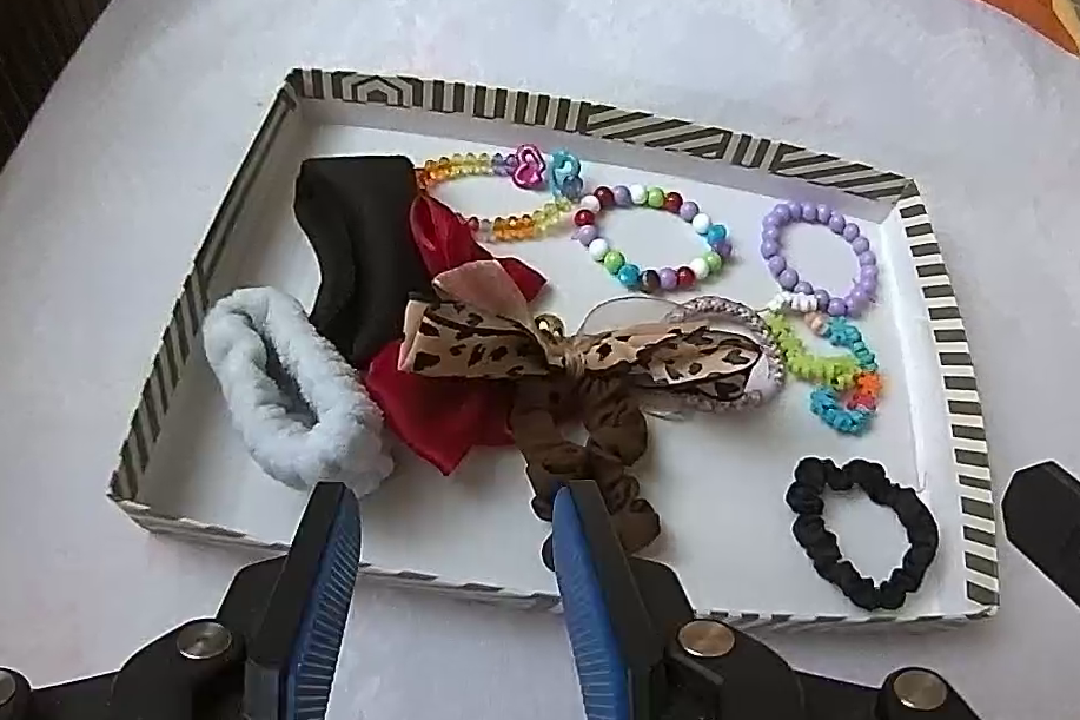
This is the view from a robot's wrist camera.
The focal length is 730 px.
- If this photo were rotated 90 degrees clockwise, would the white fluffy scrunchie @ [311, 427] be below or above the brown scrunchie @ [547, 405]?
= above
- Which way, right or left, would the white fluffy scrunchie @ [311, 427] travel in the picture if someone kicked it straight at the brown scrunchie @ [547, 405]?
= right
